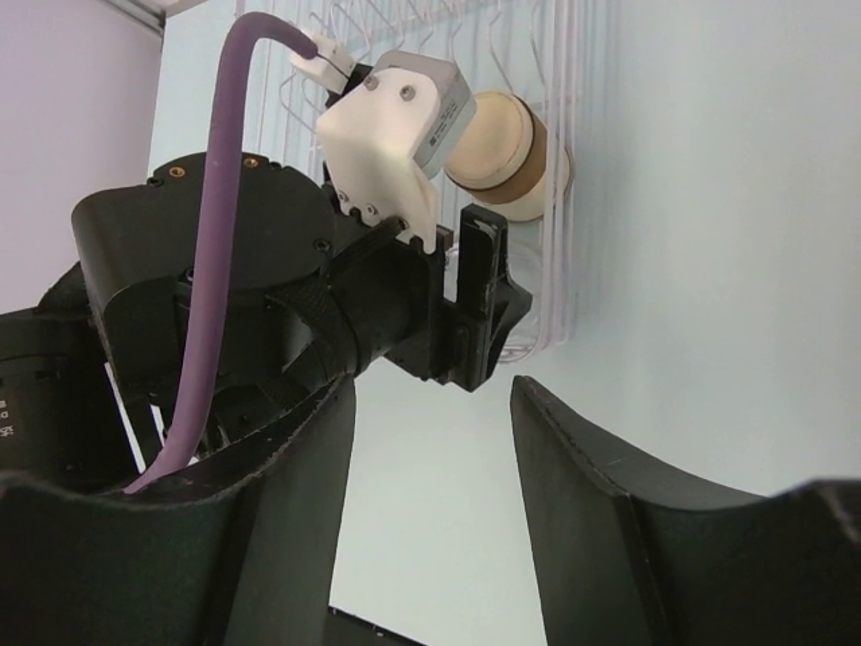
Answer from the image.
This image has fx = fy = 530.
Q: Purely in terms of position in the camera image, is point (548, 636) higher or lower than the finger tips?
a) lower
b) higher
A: a)
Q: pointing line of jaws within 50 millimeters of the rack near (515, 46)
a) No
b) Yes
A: a)
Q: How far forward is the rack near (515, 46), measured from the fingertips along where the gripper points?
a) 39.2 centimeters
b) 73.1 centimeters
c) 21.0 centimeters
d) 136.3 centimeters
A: a)
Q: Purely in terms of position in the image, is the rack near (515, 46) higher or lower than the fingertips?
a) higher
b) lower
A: a)
